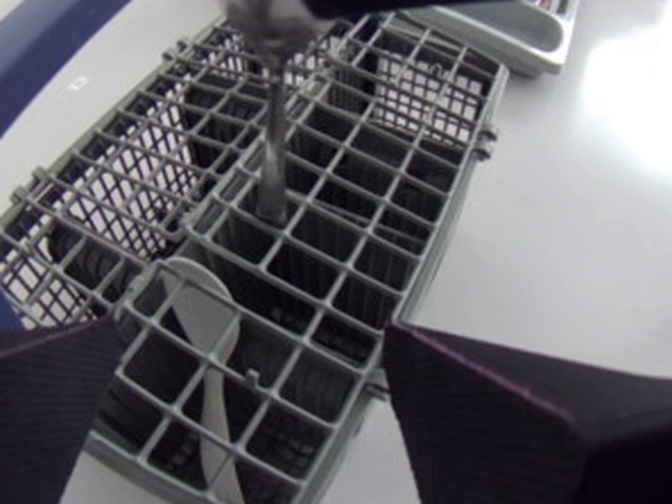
The range from the camera to the spot at column 575, row 50 is 0.44m.
The range from the camera to the spot at column 480, row 258 is 0.30m.
The range from the camera to the spot at column 202, row 16 is 0.46m.
The range from the camera to the spot at column 80, row 493 is 0.22m.
The range from the camera to the spot at column 521, row 369 is 0.07m.
